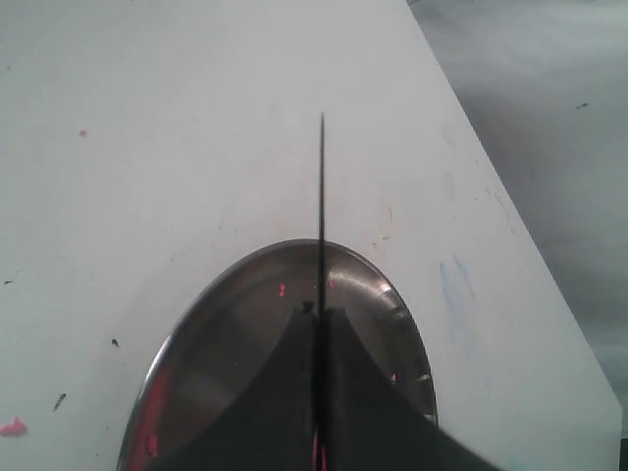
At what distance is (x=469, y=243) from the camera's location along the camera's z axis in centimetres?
53.5

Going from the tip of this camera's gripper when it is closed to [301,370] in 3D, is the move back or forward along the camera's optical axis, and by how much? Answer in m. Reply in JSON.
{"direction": "back", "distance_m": 0.034}

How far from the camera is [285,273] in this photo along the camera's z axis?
31.7 centimetres

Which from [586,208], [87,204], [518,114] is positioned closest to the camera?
[87,204]

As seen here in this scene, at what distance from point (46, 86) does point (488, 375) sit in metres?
0.476

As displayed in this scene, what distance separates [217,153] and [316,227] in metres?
0.096

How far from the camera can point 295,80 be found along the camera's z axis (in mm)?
370

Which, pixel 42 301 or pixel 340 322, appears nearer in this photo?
pixel 340 322

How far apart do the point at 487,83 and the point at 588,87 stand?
4.47 inches

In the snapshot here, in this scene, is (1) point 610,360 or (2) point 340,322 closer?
(2) point 340,322

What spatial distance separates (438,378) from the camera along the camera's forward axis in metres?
0.438

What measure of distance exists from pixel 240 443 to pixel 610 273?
812 millimetres

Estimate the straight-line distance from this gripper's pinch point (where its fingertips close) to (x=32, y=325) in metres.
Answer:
0.152

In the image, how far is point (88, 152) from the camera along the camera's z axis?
0.241m

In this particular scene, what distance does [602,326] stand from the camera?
80.9 cm

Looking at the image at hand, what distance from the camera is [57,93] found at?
0.771 ft

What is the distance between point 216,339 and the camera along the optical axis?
0.893 ft

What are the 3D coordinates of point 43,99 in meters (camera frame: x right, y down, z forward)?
(-0.127, -0.054, 0.230)

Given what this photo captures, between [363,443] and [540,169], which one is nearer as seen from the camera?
[363,443]

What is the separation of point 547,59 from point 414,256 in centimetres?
31.5

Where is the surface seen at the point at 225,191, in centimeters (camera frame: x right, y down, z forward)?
(-5.5, -1.4, 30.0)

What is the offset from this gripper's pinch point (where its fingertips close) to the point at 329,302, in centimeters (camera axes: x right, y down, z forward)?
(1.0, 3.2, 22.7)

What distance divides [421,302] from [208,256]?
0.233 m

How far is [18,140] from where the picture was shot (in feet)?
0.716

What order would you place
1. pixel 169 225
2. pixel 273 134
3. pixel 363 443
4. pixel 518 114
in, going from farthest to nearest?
pixel 518 114 → pixel 273 134 → pixel 169 225 → pixel 363 443

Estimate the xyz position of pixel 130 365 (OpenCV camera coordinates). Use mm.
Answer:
(-88, 74, 237)

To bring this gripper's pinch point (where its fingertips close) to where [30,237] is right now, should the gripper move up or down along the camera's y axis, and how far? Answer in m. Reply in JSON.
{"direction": "up", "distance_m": 0.021}
